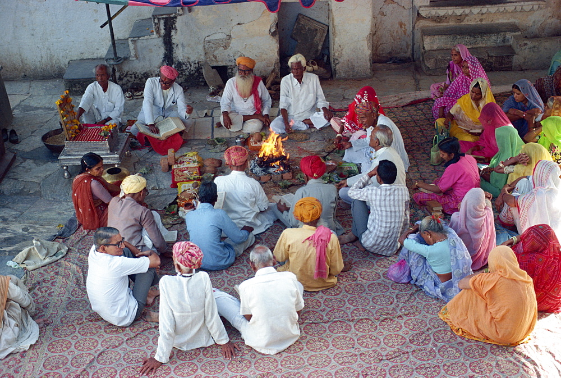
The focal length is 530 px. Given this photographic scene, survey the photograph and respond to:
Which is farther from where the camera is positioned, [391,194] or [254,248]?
[391,194]

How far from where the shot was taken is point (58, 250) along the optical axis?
19.0 ft

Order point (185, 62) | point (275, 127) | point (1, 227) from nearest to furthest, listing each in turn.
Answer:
point (1, 227), point (275, 127), point (185, 62)

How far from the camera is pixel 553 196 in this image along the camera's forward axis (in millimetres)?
5387

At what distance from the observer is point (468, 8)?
10320 mm

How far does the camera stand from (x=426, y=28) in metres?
10.5

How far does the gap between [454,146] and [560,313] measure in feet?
7.40

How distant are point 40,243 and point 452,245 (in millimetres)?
4262

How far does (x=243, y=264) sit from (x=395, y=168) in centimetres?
188

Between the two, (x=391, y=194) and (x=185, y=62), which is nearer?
(x=391, y=194)

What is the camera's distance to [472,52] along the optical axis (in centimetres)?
1022

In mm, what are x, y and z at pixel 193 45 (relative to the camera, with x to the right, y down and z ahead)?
(-1661, -2724, 10047)

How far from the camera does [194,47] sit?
10.1 meters

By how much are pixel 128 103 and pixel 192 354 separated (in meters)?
6.30

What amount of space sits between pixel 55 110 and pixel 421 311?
7470 mm

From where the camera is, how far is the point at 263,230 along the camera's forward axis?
240 inches

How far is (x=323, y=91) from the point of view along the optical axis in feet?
32.7

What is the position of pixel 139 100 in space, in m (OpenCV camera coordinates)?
(-2.62, -1.64, 9.79)

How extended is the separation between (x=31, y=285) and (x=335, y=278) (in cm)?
306

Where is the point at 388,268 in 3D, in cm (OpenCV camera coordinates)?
(112, 83, 548)

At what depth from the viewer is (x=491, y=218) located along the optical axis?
517cm

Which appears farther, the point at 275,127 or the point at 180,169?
the point at 275,127

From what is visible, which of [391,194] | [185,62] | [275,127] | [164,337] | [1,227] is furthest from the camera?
[185,62]
